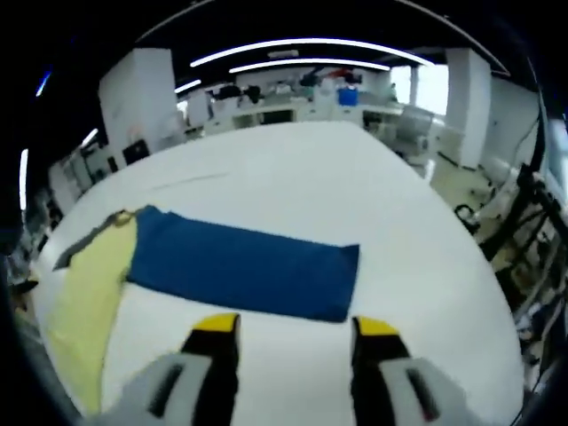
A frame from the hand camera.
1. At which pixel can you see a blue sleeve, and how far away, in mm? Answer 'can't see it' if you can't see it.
(244, 271), 197 millimeters
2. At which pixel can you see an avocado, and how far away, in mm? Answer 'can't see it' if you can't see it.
can't see it
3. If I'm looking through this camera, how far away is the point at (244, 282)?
185 millimeters
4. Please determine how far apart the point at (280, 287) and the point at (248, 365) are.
82 millimeters
